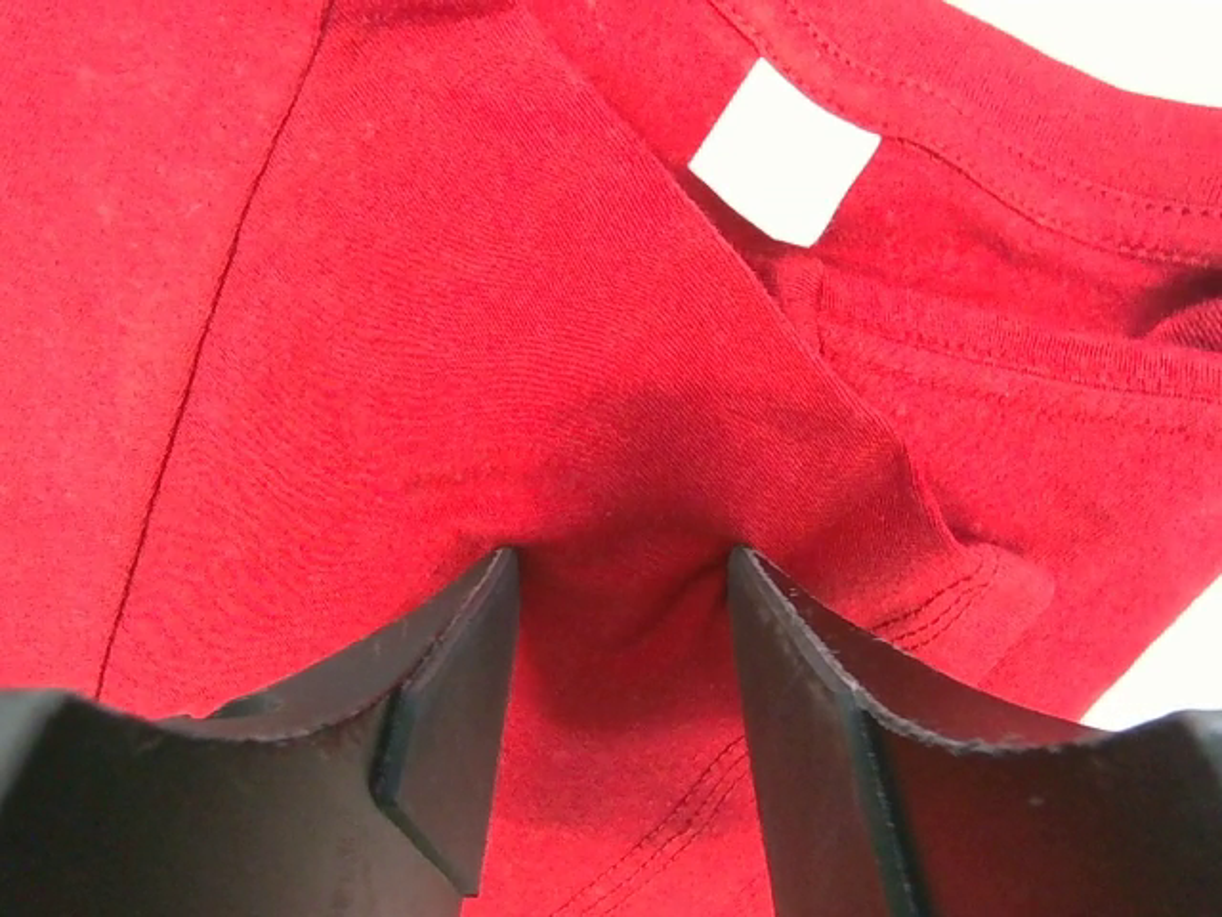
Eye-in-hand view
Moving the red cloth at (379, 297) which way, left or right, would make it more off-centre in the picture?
left
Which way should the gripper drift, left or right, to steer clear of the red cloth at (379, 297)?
right
